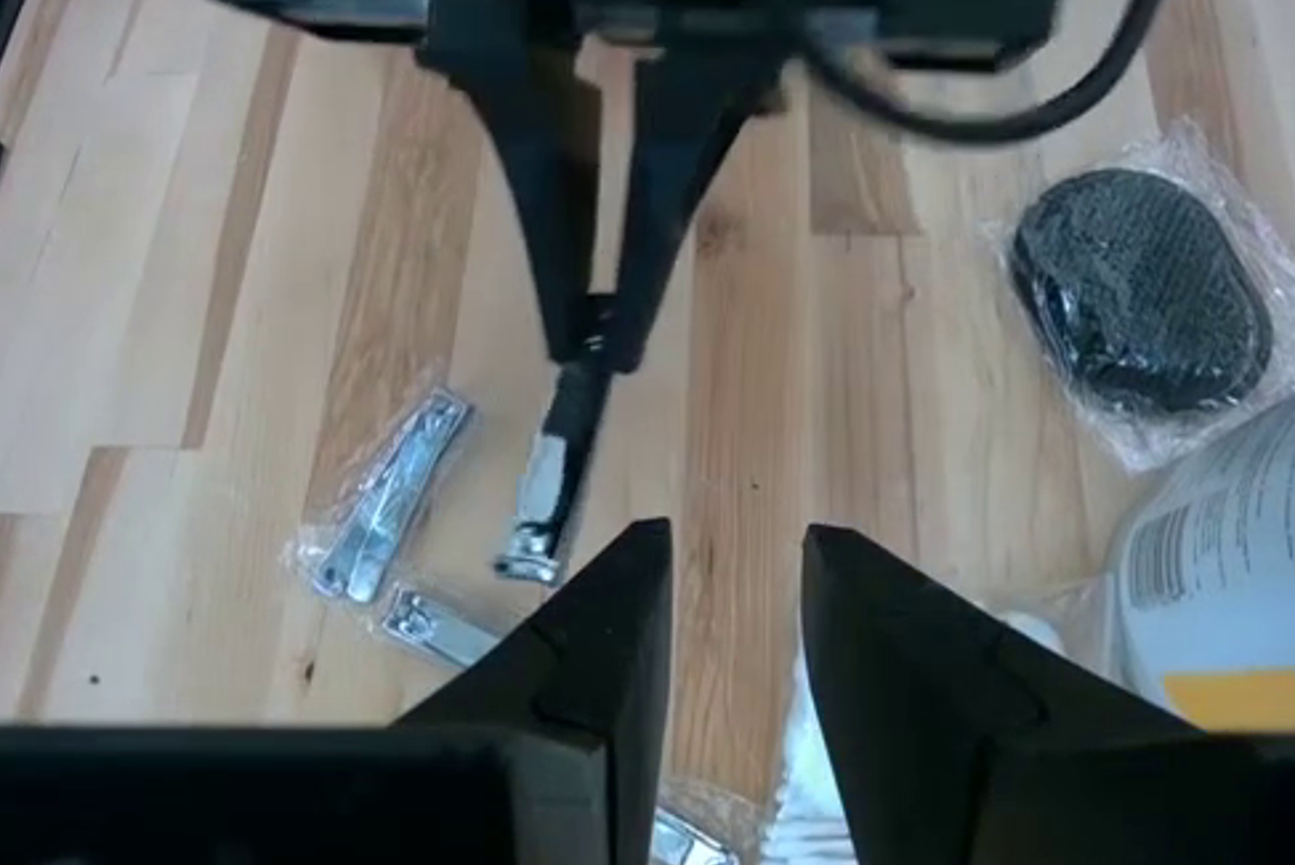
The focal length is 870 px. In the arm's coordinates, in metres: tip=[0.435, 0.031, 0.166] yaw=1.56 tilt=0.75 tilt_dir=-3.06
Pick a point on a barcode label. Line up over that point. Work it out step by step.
Barcode label: pixel (1152, 549)
Spot straight below the gripper: (738, 675)
Offset right in the image: about 0.116 m
Offset up in the image: about 0.029 m
Image right, in the arm's axes = (cos(yaw), sin(yaw)) = (cos(1.56), sin(1.56)) = (0.011, 1.000)
Image up, in the arm's axes = (-sin(yaw), cos(yaw)) = (-1.000, 0.011)
Move = offset right * image right + offset up * image up = 0.116 * (0.011, 1.000) + 0.029 * (-1.000, 0.011) = (-0.028, 0.116) m
Target = tip + move = (0.435, 0.031) + (-0.028, 0.116) = (0.407, 0.147) m
Distance to move = sqrt((-0.028)^2 + 0.116^2) = 0.119 m
Lined up already (within 0.02 m)? 0.119 >= 0.02, so no
